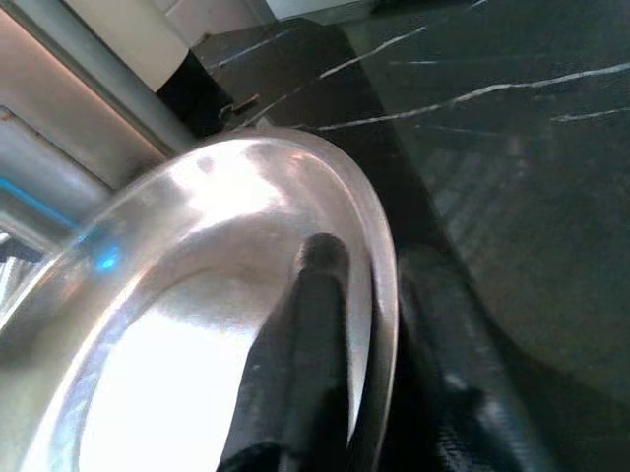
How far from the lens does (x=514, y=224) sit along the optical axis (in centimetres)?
11.5

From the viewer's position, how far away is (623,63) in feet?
0.421

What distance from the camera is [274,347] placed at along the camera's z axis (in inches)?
2.56

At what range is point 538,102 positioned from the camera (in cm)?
13.8

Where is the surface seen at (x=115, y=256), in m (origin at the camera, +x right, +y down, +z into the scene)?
(-0.106, 0.014, 0.206)

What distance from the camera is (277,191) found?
166 mm

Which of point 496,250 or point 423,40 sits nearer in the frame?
point 496,250

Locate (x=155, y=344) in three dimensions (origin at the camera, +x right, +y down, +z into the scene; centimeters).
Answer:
(-6.9, 5.0, 16.8)

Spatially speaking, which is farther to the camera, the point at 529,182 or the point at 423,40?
the point at 423,40

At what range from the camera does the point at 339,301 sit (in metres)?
0.075

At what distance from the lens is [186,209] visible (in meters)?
0.201

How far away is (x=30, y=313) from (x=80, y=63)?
0.415 ft

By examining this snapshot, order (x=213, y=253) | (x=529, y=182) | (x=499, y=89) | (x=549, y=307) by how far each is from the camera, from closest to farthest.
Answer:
(x=549, y=307) → (x=529, y=182) → (x=499, y=89) → (x=213, y=253)

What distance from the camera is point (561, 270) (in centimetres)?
10.0

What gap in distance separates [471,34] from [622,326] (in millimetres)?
152

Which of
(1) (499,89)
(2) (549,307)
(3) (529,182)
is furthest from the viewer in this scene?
(1) (499,89)

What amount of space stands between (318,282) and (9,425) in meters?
0.176

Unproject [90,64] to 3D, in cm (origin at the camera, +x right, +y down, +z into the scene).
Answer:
(-11.6, -8.5, 19.9)

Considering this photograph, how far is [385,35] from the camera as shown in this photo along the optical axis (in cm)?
23.2

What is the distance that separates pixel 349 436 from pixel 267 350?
0.78 inches

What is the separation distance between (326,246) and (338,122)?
0.384 ft

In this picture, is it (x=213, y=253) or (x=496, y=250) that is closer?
(x=496, y=250)

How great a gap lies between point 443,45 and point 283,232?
12.5cm
